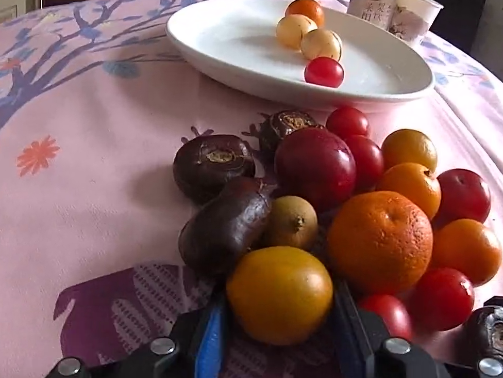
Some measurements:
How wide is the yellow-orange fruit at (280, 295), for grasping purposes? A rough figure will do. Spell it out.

Three centimetres.

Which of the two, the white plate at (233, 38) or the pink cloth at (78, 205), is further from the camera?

The white plate.

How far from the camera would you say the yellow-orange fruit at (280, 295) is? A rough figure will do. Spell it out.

Ten centimetres.

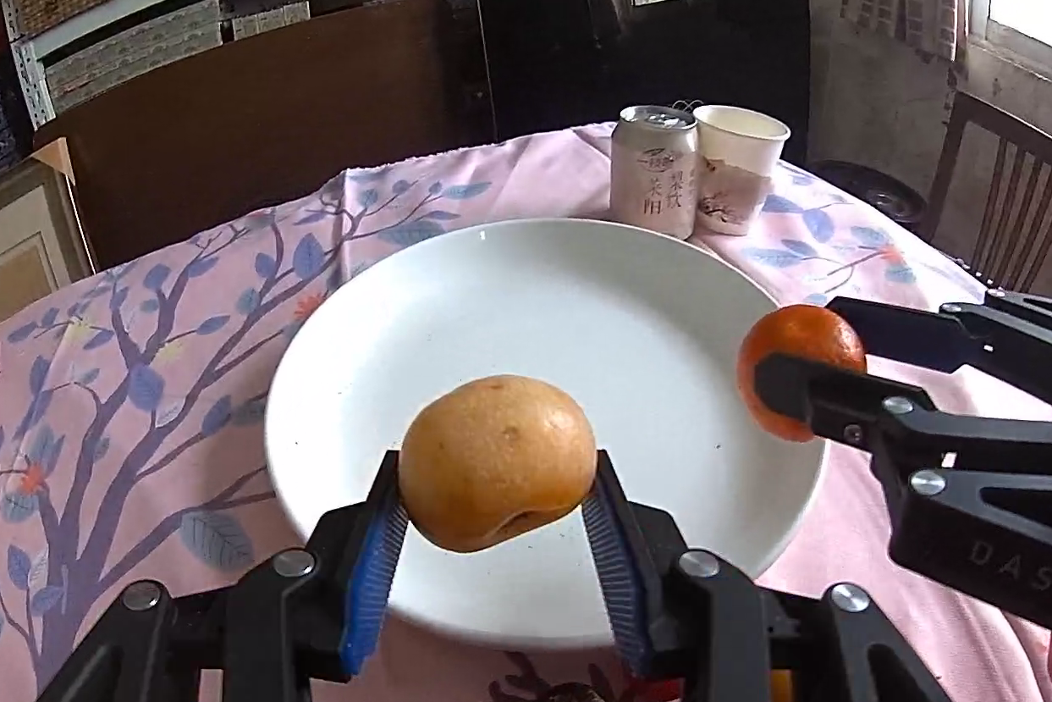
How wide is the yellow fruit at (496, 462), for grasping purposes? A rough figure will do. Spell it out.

Four centimetres.

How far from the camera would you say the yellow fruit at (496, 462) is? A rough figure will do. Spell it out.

Nine centimetres.

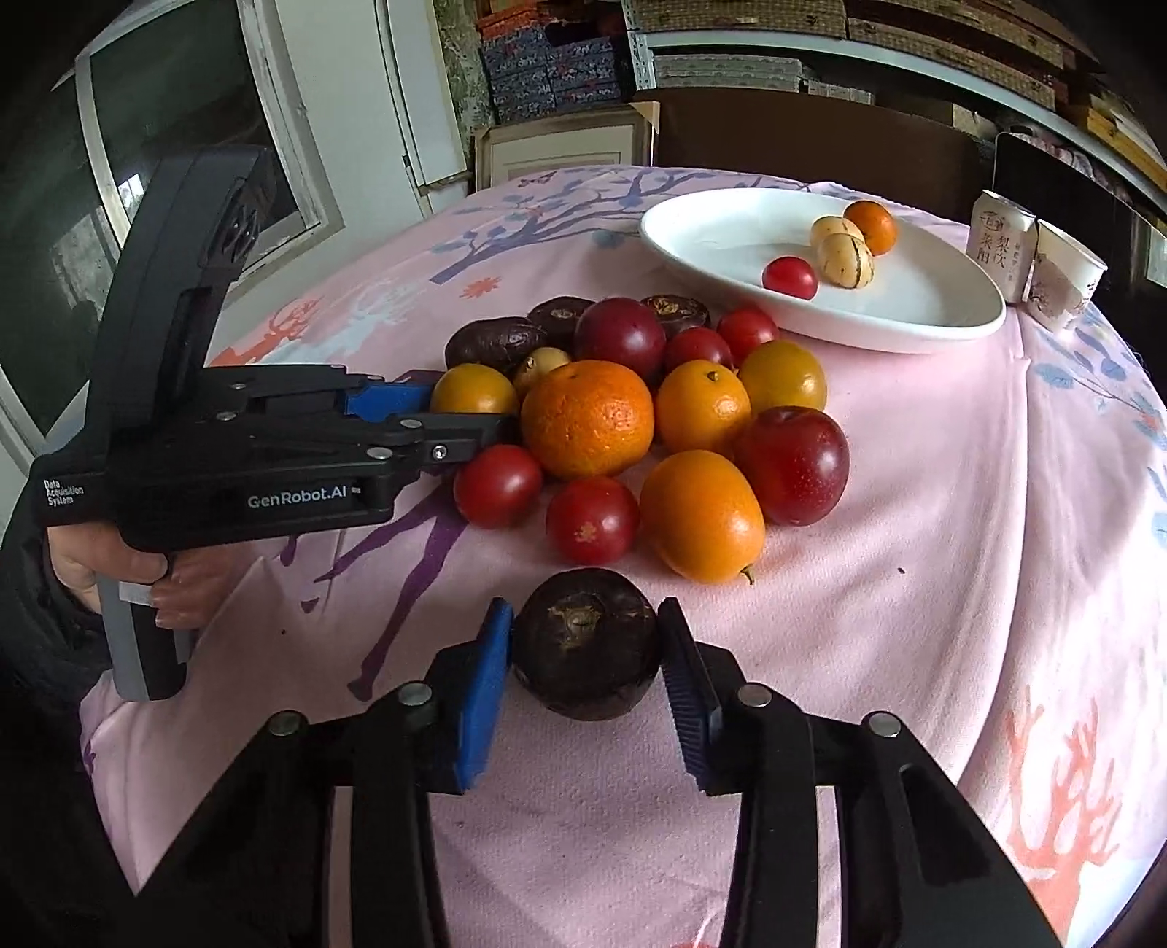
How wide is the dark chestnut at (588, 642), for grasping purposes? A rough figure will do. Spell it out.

Four centimetres.

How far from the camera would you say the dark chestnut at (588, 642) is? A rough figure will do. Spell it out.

Eleven centimetres.

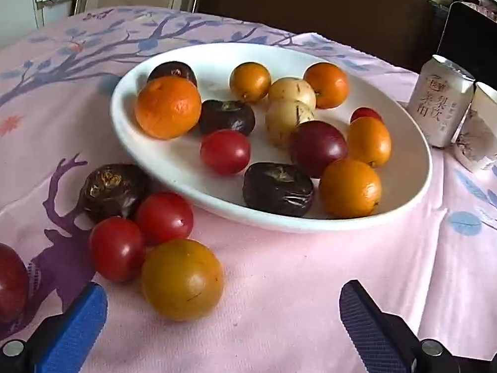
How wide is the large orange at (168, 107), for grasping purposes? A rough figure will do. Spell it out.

Five centimetres.

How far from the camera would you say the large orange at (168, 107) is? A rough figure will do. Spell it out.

Nineteen centimetres.

